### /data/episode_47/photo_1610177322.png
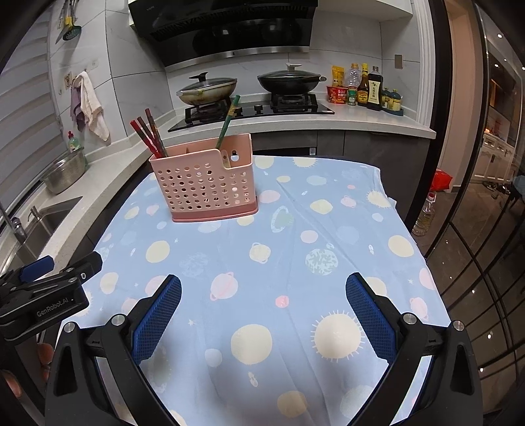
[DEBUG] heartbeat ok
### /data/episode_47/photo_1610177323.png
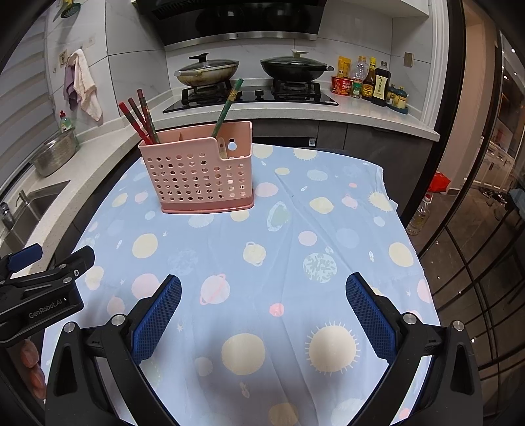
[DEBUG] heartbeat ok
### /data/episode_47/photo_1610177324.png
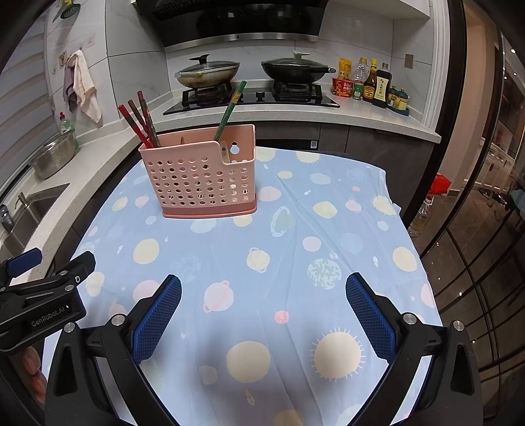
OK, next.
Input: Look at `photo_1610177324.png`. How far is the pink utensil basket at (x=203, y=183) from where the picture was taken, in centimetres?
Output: About 31.2 centimetres
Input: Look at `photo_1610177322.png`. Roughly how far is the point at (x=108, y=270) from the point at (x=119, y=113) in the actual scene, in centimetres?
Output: About 72.1 centimetres
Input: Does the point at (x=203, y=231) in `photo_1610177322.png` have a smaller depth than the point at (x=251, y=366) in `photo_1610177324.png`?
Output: No
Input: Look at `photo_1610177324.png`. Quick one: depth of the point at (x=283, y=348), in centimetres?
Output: About 20.6 centimetres
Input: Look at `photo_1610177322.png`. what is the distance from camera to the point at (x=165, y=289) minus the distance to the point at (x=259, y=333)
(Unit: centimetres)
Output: About -13.4 centimetres
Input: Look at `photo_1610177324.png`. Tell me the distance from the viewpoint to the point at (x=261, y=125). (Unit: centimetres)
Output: About 69.9 centimetres
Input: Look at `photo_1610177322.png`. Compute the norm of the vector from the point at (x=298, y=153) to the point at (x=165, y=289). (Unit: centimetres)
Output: About 80.4 centimetres
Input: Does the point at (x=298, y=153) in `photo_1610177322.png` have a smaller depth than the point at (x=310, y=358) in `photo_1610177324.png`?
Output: No
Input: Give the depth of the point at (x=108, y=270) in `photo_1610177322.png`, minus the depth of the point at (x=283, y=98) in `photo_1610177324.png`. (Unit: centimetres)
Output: -47.5 centimetres
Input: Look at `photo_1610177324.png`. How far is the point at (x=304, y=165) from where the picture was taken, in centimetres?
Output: About 47.5 centimetres
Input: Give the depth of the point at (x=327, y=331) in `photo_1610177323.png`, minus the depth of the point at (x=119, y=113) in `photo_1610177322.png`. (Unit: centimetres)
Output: -40.8 centimetres
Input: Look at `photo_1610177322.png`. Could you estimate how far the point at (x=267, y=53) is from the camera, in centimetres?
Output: About 93.1 centimetres
